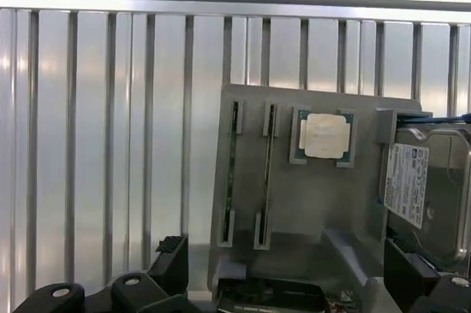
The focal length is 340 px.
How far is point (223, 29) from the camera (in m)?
0.35
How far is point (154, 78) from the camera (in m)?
0.35
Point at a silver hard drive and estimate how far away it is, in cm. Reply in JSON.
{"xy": [430, 186], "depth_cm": 24.5}
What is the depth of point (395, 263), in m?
0.13
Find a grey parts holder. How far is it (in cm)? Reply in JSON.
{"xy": [324, 203], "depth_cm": 34.7}
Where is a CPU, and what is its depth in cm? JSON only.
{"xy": [324, 135], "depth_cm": 33.1}
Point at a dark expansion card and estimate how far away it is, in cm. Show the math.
Pixel: (271, 301)
Edges: (216, 296), (327, 305)
Span in the image = √((327 - 216)² + (305 - 296)²) = 111 px
True span ≈ 9.5 cm
Depth = focal length · true span / span in the image = 340 · 9.5 / 111 = 29.1 cm
